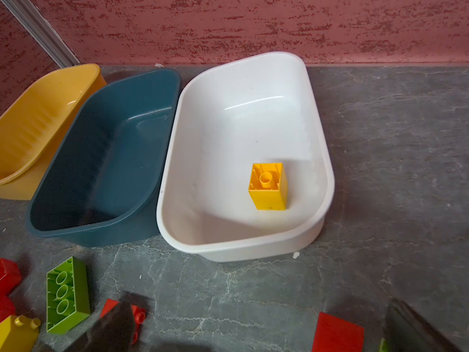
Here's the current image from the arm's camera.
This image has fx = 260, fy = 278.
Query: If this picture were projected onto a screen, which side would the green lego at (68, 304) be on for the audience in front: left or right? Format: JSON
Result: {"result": "left"}
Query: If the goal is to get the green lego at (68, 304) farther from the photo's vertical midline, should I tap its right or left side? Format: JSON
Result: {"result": "right"}
